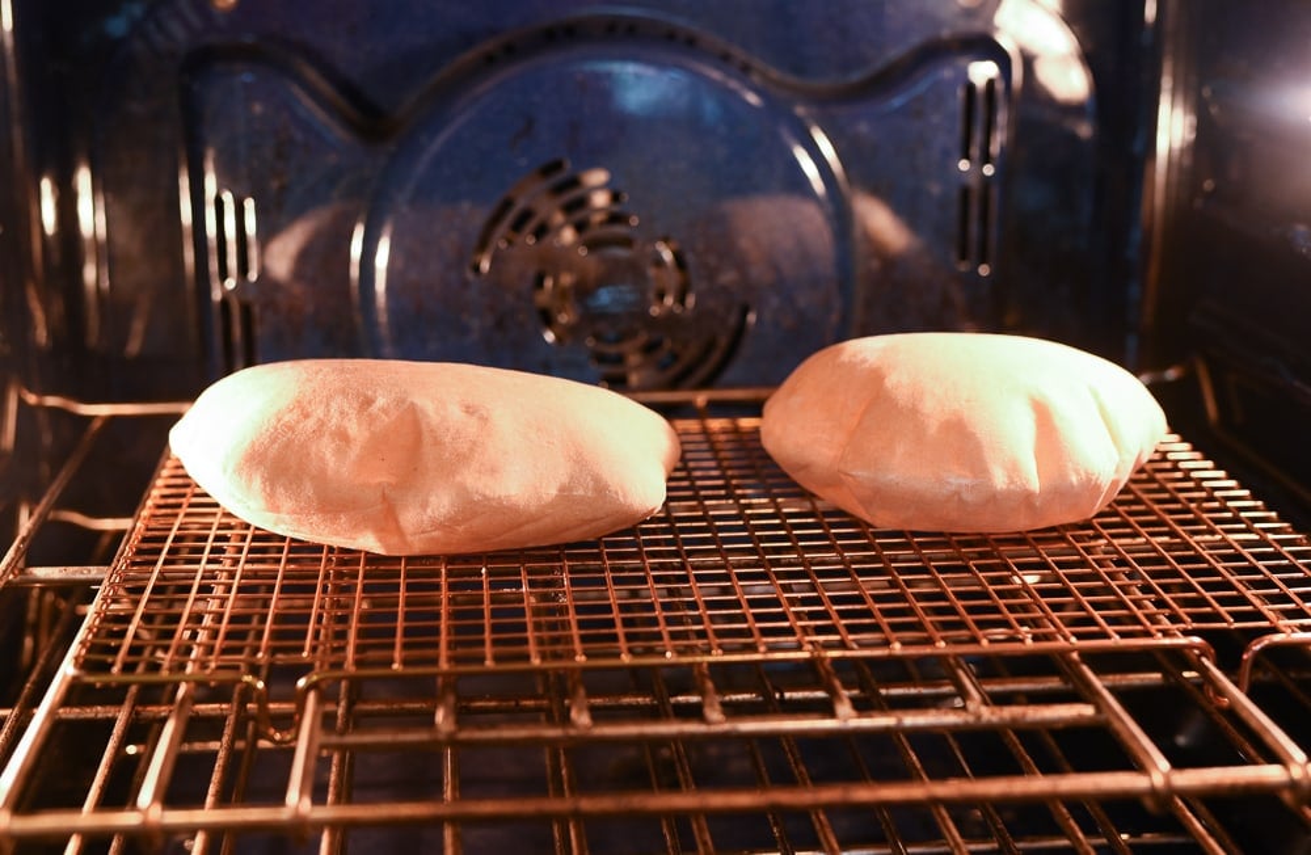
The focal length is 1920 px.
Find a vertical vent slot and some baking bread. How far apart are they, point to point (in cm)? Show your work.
Vertical vent slot: at (977, 167), depth ≈ 85.6 cm
Baking bread: at (425, 454), depth ≈ 69.2 cm
Offset in the image plane ≈ 26.0 cm
Depth offset = 85.6 - 69.2 = 16.4 cm
Distance = √(offset in the image plane² + depth offset²) = √(26.0² + 16.4²) = 30.7 cm
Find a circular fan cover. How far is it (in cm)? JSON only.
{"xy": [605, 219], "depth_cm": 84.6}
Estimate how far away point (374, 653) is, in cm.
62.1
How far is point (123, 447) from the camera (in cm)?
84.3
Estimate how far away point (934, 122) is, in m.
0.850
